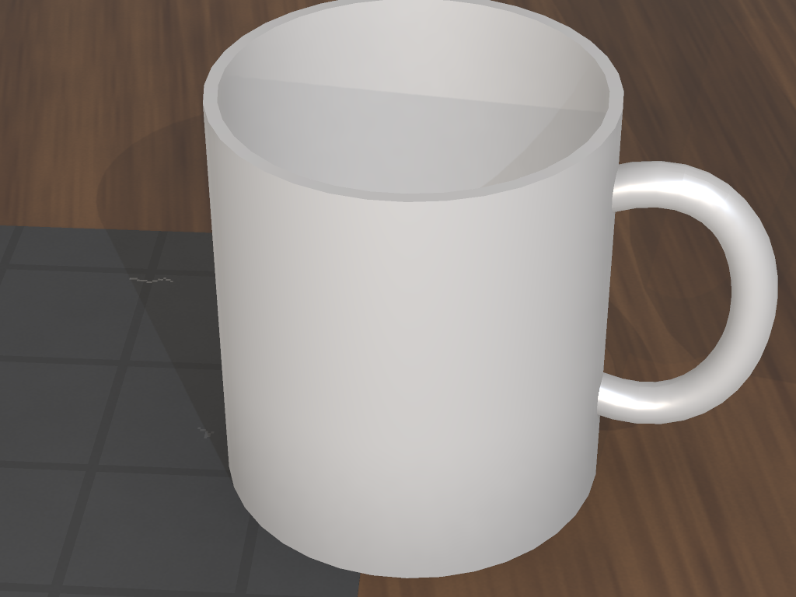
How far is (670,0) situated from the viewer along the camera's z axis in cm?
66.0

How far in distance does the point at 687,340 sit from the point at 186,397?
131mm

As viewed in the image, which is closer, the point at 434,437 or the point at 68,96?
the point at 434,437

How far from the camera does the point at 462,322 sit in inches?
15.35

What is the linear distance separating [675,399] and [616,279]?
0.094 m

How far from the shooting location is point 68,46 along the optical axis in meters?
0.635

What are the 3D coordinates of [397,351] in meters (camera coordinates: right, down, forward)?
(0.000, 0.011, 0.393)

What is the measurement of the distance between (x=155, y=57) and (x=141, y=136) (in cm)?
5.0

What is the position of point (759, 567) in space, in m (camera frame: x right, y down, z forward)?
(0.082, 0.061, 0.433)

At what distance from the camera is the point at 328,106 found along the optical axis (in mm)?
452

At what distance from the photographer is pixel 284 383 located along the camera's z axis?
1.345ft

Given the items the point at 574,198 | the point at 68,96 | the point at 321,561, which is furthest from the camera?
the point at 68,96

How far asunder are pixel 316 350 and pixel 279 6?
0.282 m

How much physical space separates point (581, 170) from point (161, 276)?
6.88 inches

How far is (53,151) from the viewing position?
0.581m

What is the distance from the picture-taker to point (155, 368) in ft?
1.615

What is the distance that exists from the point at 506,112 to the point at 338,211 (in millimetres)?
88

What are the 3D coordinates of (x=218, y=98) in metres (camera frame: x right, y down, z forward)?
(-0.038, -0.042, 0.407)

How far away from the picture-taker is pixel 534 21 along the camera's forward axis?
433 mm

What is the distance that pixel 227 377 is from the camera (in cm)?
43.5

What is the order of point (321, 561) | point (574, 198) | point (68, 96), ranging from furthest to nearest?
point (68, 96)
point (321, 561)
point (574, 198)

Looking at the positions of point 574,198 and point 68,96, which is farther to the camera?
point 68,96

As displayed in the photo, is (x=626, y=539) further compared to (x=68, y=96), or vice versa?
(x=68, y=96)
